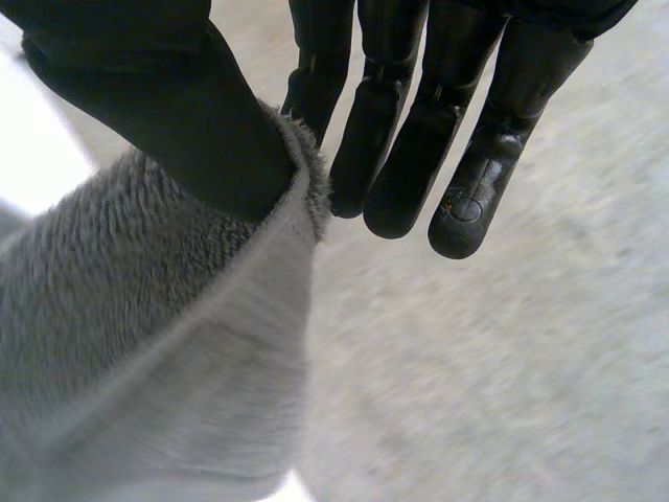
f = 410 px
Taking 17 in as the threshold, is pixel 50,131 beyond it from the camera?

Yes.

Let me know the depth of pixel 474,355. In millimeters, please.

617 mm.

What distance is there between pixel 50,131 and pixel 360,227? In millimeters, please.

551 mm.

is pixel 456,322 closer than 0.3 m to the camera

No.

